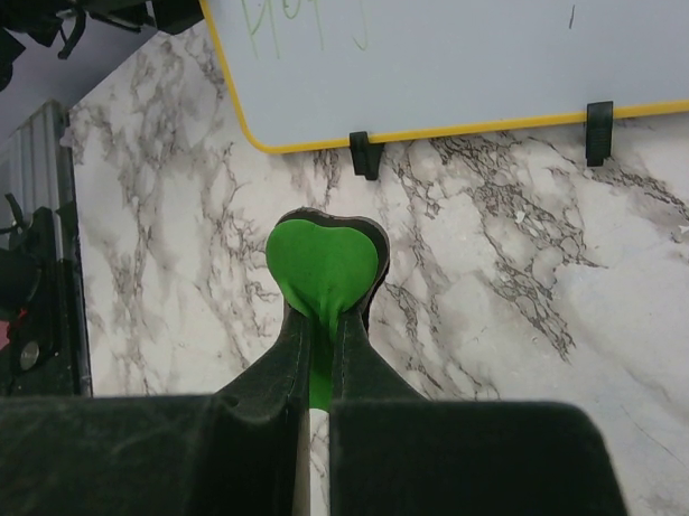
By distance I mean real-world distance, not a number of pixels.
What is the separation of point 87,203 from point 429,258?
1.373 feet

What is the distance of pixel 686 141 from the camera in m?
0.248

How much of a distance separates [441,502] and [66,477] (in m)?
0.026

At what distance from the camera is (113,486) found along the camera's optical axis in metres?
0.030

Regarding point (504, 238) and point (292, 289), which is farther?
point (504, 238)

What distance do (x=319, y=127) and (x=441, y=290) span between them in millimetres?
161

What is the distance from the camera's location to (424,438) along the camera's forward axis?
0.104ft

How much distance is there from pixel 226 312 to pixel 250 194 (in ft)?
0.351

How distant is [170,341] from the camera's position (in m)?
0.384

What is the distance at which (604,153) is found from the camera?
10.07 inches

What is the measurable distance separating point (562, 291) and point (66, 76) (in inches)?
26.71

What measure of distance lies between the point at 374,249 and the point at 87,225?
477 mm

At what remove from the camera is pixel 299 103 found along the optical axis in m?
0.347

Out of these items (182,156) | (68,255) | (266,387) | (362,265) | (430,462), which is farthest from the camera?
(68,255)

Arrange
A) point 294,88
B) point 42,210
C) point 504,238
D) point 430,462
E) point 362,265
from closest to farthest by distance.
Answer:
point 430,462
point 362,265
point 504,238
point 294,88
point 42,210

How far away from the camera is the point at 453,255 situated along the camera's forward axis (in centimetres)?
29.1

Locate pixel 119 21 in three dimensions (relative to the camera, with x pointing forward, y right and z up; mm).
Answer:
(342, -176, 184)

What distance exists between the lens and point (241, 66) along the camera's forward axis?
35.0 cm

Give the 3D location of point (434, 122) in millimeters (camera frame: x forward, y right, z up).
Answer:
(305, 62, 94)

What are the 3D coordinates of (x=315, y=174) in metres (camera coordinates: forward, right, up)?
(0.366, -0.024, 0.070)

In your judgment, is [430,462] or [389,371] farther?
[389,371]

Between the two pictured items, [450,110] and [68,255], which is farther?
[68,255]

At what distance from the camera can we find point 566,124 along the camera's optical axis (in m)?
0.283
